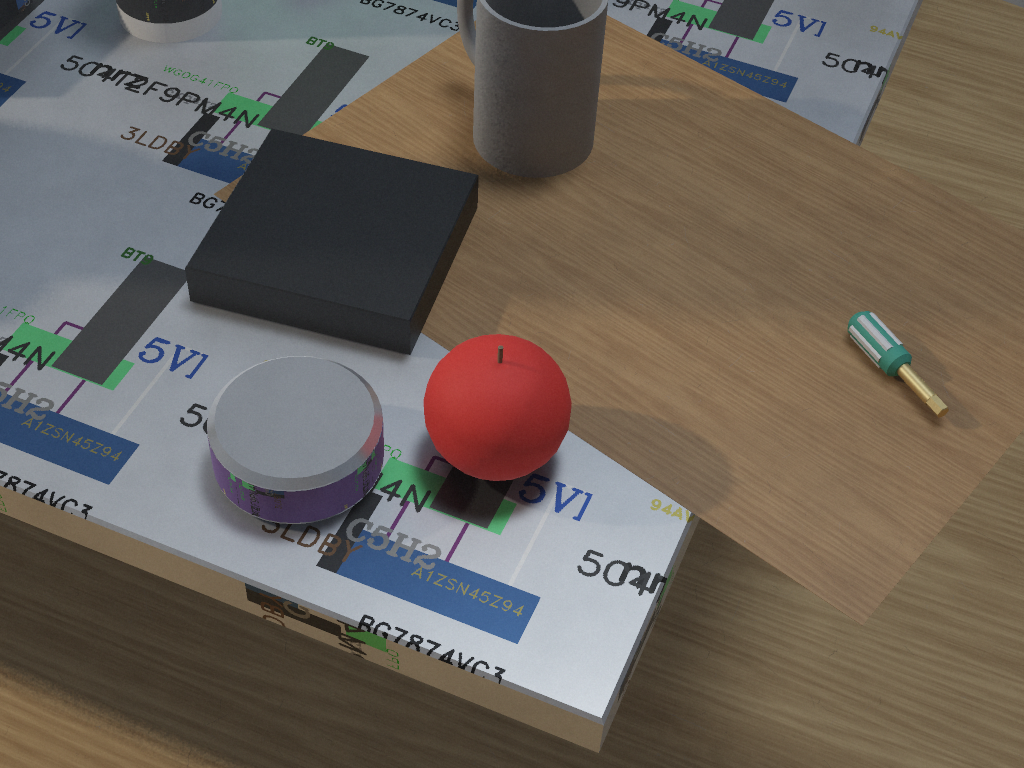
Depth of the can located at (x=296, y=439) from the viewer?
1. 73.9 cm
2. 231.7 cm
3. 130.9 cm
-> 1
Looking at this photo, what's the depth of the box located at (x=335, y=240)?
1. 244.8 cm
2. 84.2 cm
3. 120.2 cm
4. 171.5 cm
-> 2
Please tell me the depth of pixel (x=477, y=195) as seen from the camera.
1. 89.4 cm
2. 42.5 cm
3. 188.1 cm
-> 1
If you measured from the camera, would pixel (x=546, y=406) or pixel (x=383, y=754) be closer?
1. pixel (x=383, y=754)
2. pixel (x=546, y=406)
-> 2
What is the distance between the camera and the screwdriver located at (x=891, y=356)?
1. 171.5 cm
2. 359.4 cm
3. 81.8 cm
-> 3
